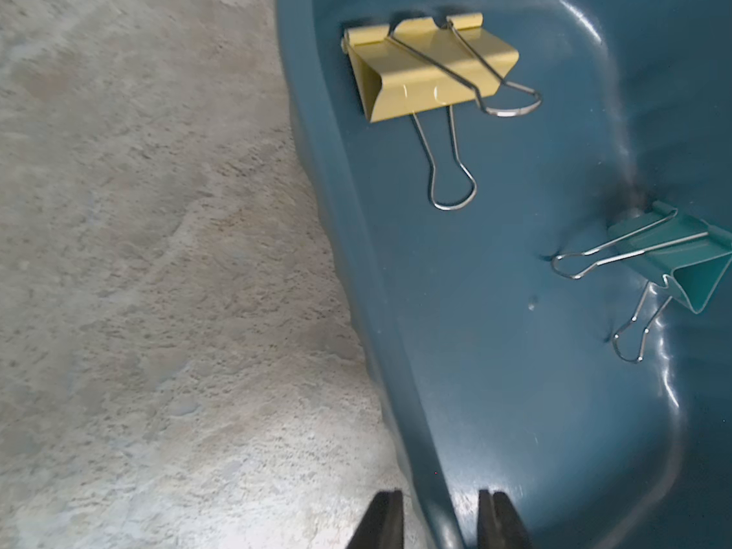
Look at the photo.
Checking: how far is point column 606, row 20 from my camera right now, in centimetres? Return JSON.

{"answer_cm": 16.4}

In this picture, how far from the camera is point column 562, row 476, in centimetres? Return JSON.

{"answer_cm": 17.8}

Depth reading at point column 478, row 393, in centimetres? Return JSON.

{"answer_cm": 16.5}

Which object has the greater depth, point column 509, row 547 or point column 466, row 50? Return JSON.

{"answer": "point column 466, row 50"}

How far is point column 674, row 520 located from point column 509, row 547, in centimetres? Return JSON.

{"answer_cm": 15.9}

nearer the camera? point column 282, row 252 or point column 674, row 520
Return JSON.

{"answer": "point column 282, row 252"}

